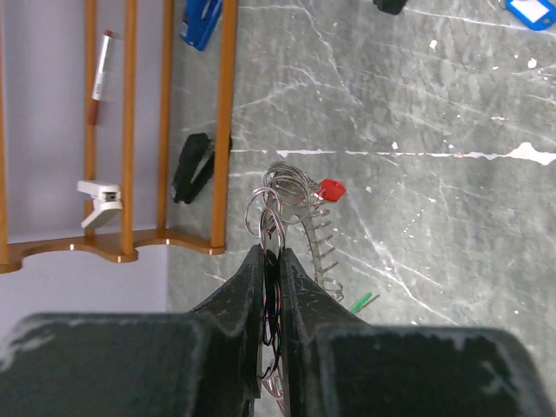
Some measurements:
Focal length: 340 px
Distance from the claw tips to the blue-tagged key seen at (537, 16) is estimated at 337 millimetres.
